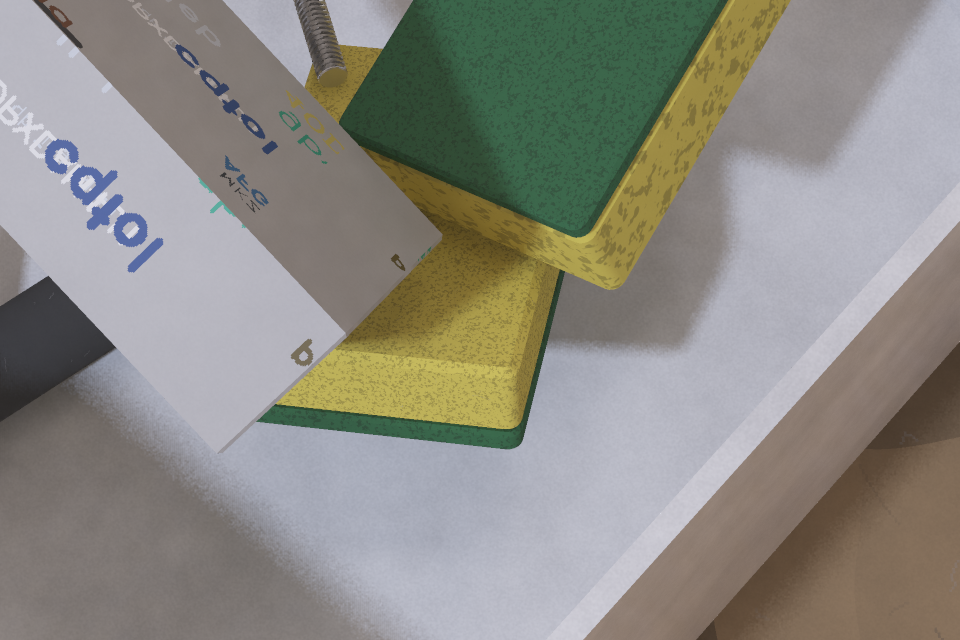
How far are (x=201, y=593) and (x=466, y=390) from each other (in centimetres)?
11.3

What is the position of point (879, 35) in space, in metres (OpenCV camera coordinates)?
(0.110, -0.078, 1.018)

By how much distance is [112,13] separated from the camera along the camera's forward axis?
2.612 ft

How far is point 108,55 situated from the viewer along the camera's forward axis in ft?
2.55

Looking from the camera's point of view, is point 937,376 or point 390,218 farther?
point 937,376

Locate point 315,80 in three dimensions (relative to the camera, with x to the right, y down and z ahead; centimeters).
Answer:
(-4.2, -6.1, 93.9)

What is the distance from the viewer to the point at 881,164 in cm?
100.3

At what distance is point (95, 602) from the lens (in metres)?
0.94

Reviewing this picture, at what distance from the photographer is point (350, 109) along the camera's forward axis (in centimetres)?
87.9

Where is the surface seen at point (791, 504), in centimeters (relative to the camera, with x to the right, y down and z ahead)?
(7.7, 4.6, 92.1)

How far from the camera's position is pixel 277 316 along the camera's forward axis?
0.77 meters

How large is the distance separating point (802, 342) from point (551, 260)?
0.407 feet

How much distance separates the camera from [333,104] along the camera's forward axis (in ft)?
3.06

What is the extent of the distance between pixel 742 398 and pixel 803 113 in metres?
0.09

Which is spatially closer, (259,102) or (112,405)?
(259,102)

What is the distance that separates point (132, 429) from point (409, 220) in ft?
0.46

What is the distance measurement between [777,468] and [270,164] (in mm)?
138

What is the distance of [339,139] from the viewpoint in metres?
0.85

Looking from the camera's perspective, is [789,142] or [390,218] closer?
[390,218]

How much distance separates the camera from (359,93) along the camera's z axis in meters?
0.88

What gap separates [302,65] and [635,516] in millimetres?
154
